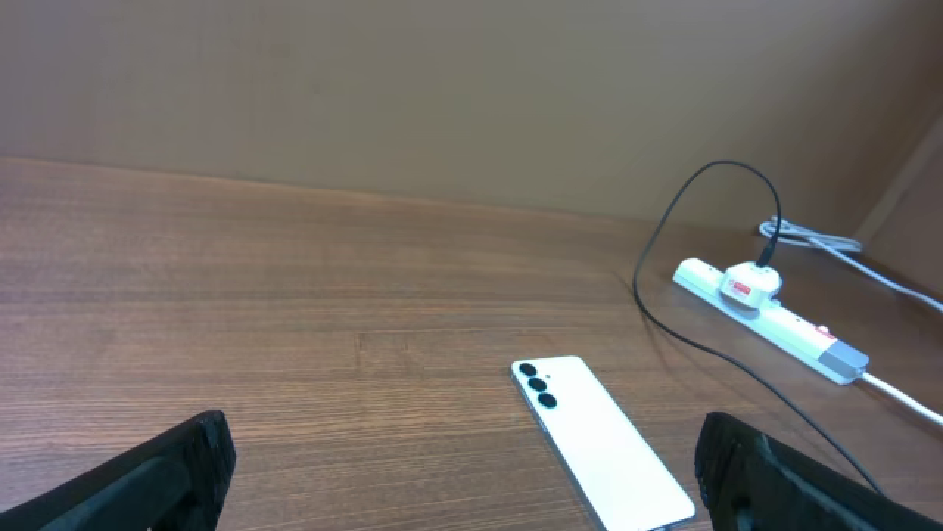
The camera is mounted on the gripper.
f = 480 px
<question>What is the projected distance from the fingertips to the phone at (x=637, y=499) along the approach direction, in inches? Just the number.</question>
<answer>5.2</answer>
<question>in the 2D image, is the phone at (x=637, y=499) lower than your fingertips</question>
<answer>yes</answer>
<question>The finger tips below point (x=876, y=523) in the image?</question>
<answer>no</answer>
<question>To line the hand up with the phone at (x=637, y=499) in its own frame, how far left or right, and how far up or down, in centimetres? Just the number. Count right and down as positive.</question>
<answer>+10.3, +18.7</answer>
